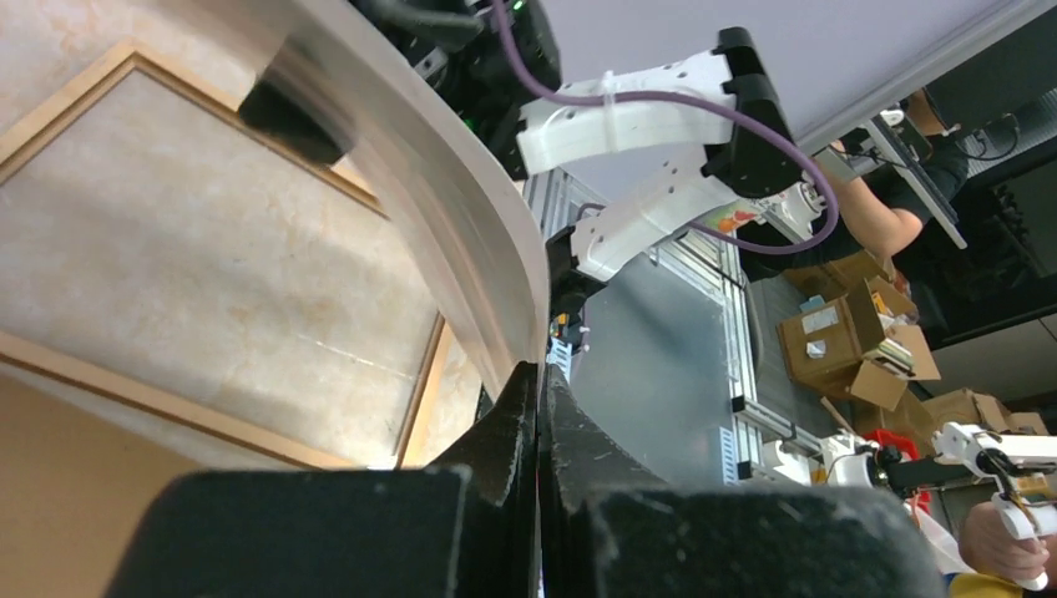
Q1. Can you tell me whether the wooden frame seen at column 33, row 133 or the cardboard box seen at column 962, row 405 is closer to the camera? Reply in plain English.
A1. That would be the wooden frame.

